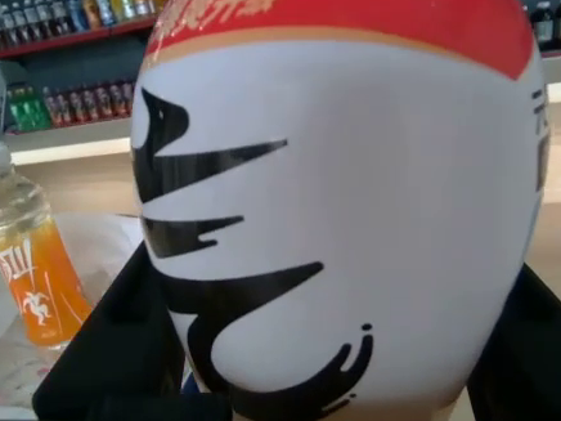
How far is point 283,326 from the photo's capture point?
6.7 cm

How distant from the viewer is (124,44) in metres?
1.95

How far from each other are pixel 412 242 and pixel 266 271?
2.1 cm

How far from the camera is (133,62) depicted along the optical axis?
78.73 inches

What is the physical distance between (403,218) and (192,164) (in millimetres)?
30

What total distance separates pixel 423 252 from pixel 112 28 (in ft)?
6.74

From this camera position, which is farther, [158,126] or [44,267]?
[44,267]

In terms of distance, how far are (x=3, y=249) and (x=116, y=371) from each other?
1.251 ft

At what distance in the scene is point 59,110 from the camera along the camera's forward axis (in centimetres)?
188.2

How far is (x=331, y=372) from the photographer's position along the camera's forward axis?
0.07 metres

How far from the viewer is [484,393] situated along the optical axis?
8.5 cm

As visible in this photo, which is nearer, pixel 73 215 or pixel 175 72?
pixel 175 72

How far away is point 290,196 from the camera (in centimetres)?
5.8

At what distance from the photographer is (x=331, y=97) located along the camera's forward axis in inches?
2.10

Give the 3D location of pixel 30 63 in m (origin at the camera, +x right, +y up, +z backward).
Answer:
(-1.205, 0.707, -2.052)

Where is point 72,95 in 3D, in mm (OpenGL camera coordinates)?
(-912, 502, -1872)

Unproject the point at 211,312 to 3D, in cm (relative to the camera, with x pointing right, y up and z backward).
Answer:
(-1.1, -1.7, -7.0)

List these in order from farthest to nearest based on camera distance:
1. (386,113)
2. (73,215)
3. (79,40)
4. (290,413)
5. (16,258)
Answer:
(79,40) > (73,215) > (16,258) > (290,413) > (386,113)

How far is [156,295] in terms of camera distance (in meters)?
0.09

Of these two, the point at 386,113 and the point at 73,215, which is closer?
the point at 386,113

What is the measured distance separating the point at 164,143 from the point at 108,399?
0.131 feet

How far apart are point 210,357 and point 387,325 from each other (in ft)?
0.10

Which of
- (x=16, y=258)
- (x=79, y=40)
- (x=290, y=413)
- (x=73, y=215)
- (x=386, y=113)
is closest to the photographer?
(x=386, y=113)
